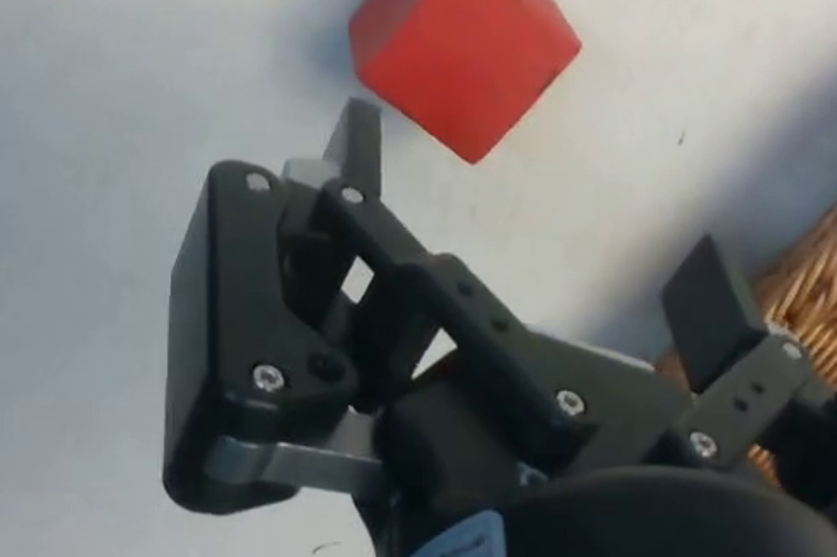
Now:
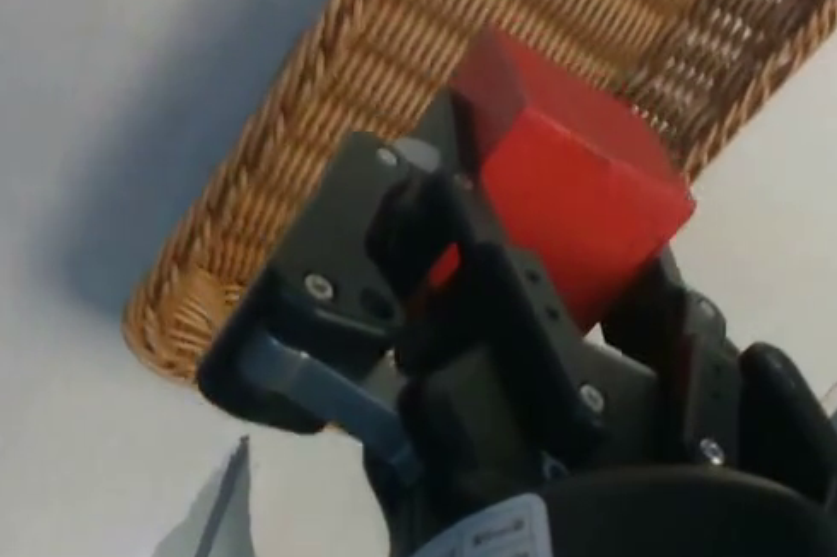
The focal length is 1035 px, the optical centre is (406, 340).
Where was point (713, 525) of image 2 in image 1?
on the gripper
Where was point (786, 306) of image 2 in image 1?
out of view
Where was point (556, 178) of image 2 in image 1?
out of view
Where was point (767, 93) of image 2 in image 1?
out of view
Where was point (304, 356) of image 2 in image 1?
moved
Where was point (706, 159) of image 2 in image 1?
out of view
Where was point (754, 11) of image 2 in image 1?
out of view
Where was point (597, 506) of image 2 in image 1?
on the gripper
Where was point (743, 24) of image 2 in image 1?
out of view
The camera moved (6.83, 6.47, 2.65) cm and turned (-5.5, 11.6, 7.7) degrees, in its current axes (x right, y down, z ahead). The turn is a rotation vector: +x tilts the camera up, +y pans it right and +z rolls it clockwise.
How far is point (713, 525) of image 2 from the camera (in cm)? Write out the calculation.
Match in image 1: it moves with the camera, so can't triangulate
Estimated depth ~ 11.5 cm
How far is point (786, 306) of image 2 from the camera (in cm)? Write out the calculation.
Match in image 1: out of view, so can't triangulate
Estimated depth ~ 63.2 cm
